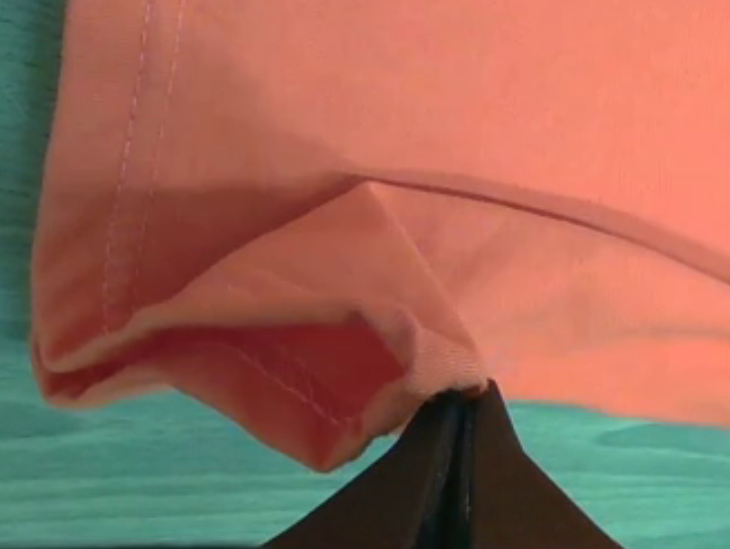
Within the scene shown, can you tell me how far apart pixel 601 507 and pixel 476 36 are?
0.565 feet

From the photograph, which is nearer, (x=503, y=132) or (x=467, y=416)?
(x=467, y=416)

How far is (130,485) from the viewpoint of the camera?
199mm

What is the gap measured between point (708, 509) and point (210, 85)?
0.817 feet

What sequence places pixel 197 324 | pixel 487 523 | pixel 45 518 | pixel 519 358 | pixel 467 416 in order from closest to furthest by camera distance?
pixel 487 523 → pixel 467 416 → pixel 197 324 → pixel 45 518 → pixel 519 358

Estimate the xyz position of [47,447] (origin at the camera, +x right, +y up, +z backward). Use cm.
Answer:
(-6.3, -3.5, -18.7)

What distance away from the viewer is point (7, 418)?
0.180 metres

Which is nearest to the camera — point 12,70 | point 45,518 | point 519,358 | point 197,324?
point 12,70

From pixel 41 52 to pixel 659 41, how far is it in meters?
0.131

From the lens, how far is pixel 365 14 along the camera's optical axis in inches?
6.61

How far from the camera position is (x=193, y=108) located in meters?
0.164

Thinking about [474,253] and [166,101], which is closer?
[166,101]

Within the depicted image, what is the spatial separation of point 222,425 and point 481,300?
0.066 m

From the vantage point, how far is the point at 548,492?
92mm

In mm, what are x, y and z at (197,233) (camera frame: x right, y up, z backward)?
(-32, 8, -176)

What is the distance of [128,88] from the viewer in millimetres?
158

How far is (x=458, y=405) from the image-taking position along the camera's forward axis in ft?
0.415

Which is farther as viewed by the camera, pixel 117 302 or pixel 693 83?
pixel 693 83

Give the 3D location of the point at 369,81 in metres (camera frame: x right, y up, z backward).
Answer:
(0.001, 0.038, -0.175)

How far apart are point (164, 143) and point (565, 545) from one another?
0.375 feet

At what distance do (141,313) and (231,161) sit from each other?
0.033 m

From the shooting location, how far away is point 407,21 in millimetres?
172

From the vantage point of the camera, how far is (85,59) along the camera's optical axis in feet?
0.501
